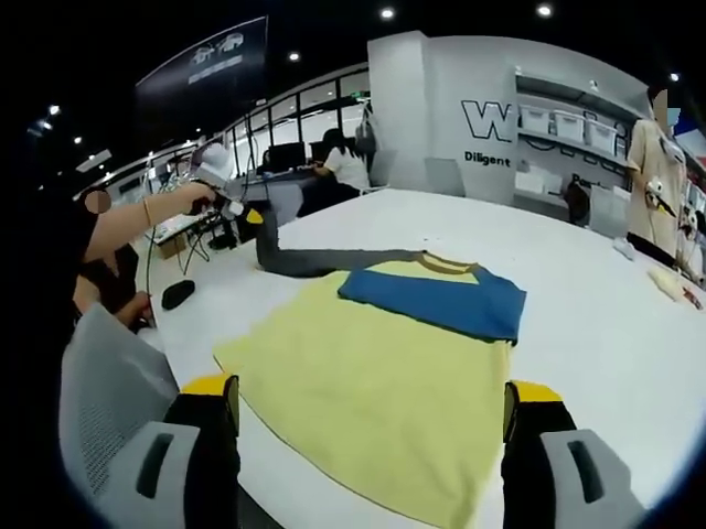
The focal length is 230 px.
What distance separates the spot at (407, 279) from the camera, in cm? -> 41.2 centimetres
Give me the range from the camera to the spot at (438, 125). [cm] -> 215.4 centimetres
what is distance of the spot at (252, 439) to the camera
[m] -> 0.176 metres
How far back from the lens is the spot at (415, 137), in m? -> 2.155 metres
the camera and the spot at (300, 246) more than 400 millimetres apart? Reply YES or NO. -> YES
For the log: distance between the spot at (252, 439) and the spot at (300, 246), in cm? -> 48.2 centimetres
